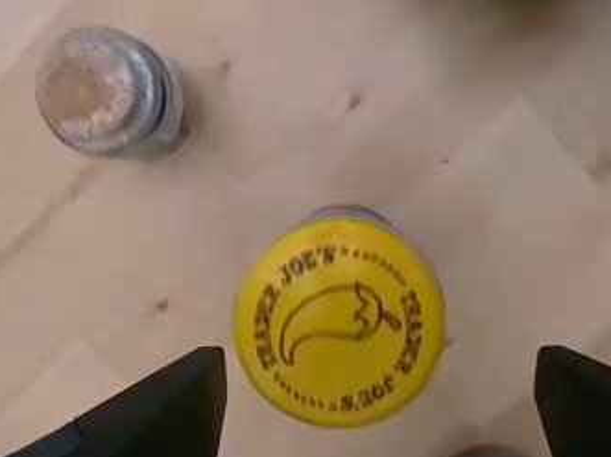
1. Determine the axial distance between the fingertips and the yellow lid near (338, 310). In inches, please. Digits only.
1.0
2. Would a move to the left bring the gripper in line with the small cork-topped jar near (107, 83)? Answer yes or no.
yes
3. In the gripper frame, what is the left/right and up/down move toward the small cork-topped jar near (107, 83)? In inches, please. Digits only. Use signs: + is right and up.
(-2.9, 1.9)
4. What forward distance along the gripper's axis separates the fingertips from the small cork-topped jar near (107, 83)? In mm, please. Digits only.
90
